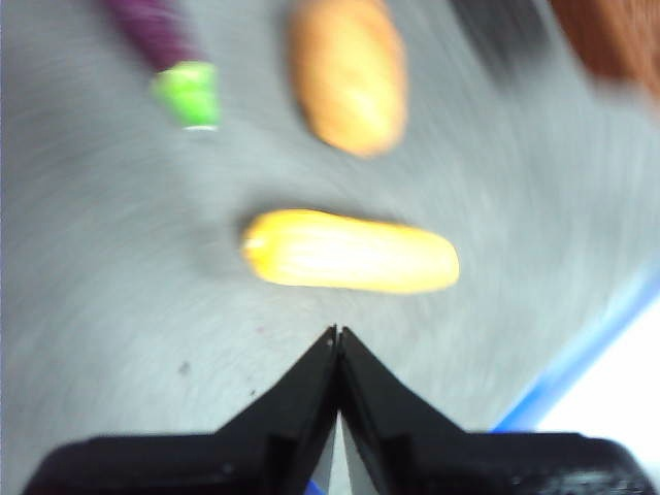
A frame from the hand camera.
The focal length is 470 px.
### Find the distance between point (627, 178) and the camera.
16in

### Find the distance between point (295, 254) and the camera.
9in

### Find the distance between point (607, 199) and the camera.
16in

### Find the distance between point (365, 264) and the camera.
10in

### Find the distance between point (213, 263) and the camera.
10in

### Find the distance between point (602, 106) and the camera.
16in

